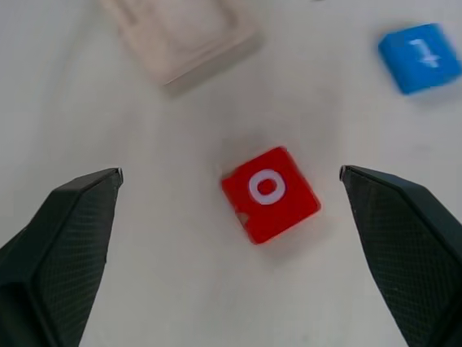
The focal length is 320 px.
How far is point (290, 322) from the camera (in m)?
0.144
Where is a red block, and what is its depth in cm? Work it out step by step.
Location: (269, 195)
Endpoints: (251, 160), (288, 227)
Size in pixels = √((288 − 251)² + (227 − 160)²) = 77 px
True size ≈ 3.4 cm
Depth = focal length × true size / size in pixels = 320 × 3.4 / 77 = 14.1 cm
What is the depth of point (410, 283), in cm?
7.0
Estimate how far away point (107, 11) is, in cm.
18.5
